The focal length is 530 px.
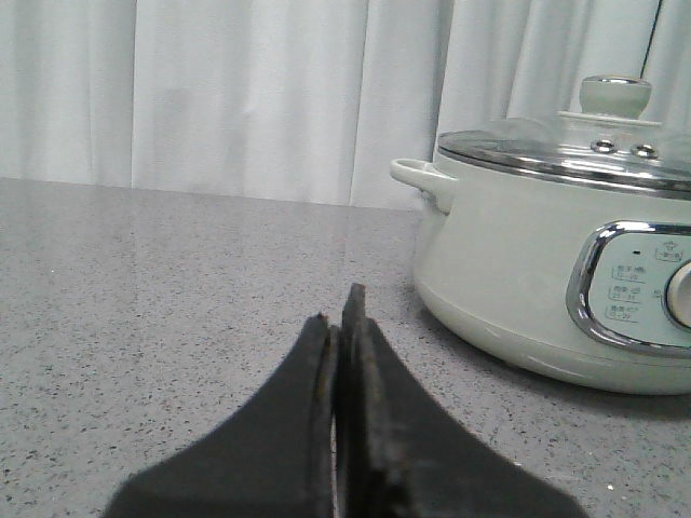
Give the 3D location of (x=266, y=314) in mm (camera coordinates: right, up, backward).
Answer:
(-61, -61, -405)

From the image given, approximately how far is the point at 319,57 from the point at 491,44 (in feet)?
0.794

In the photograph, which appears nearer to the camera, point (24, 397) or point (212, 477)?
point (212, 477)

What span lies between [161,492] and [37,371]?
30.0 centimetres

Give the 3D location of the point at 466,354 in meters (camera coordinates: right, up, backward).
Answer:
(0.084, -0.083, -0.370)

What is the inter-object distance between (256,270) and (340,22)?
15.77 inches

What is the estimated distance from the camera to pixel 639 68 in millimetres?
771

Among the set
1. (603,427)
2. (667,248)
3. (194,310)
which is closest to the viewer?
(667,248)

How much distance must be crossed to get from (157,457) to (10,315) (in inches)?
7.60

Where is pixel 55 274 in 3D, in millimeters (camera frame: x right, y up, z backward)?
(-241, -33, -443)

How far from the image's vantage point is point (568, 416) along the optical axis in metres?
0.309

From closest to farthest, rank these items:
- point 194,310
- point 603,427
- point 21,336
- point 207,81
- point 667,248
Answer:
point 667,248
point 603,427
point 21,336
point 194,310
point 207,81

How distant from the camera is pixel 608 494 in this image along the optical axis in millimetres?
249

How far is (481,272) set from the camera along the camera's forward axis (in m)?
0.338

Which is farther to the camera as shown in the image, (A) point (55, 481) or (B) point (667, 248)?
(B) point (667, 248)

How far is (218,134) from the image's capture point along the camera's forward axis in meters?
0.759

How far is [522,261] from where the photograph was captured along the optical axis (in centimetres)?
31.8

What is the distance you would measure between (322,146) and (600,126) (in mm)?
463

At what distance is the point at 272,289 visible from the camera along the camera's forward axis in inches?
17.86

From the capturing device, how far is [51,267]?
0.460 meters

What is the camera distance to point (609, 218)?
289mm

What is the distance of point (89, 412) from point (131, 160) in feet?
1.822

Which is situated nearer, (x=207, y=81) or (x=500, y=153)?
(x=500, y=153)
